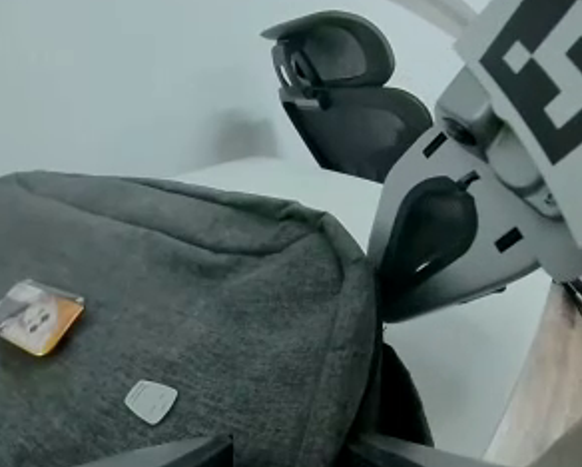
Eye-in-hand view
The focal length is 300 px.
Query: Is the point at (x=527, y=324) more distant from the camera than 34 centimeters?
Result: No.
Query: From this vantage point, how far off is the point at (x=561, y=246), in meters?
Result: ~0.098 meters.
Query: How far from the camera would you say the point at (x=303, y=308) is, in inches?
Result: ~5.7 inches.
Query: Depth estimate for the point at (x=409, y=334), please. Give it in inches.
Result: ~7.3 inches.
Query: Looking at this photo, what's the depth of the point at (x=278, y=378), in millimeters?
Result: ~116 millimeters.
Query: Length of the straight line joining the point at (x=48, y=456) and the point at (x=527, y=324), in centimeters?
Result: ~30.9 centimeters.
